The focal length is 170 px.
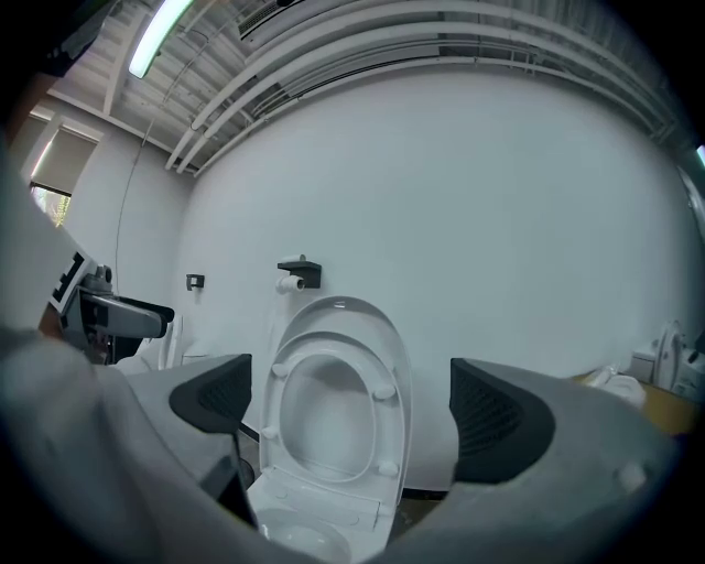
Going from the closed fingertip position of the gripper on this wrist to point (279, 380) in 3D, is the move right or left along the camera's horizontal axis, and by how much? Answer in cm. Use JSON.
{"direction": "left", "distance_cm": 16.8}

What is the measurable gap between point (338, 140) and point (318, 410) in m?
1.170

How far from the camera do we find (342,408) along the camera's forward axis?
35.5cm

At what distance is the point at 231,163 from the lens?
1216mm

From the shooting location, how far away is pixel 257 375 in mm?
759

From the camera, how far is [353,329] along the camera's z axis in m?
0.406

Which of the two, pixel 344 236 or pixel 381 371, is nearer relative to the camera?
pixel 381 371

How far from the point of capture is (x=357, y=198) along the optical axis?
0.665 metres

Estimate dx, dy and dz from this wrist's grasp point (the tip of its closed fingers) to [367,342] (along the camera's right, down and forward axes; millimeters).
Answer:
(47, 100, 280)

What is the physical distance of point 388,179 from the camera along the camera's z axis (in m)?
0.628

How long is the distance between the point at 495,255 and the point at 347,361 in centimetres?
56.8

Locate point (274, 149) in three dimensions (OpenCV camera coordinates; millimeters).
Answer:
(-549, -939, 965)

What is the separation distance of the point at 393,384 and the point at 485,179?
76.3 cm

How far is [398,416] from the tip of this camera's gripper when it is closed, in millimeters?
288

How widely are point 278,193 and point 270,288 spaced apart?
0.546 meters

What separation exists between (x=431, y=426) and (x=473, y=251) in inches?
24.95

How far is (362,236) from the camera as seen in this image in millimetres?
635

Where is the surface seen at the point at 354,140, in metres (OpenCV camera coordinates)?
(0.018, -0.721, 0.721)

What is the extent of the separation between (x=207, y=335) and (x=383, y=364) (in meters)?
1.337

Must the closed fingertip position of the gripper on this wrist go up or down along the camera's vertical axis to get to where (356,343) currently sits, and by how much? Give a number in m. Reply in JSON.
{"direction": "down", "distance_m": 0.079}

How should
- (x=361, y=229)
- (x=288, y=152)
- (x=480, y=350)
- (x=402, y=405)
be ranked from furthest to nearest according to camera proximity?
(x=288, y=152)
(x=361, y=229)
(x=480, y=350)
(x=402, y=405)

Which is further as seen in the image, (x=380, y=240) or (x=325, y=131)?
(x=325, y=131)

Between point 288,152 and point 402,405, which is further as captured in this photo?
point 288,152

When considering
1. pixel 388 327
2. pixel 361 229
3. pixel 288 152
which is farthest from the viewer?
pixel 288 152

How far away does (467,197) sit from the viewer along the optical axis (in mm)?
506

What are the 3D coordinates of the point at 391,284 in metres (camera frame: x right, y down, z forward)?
(0.143, 0.021, 0.573)

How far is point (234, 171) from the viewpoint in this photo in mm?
1156
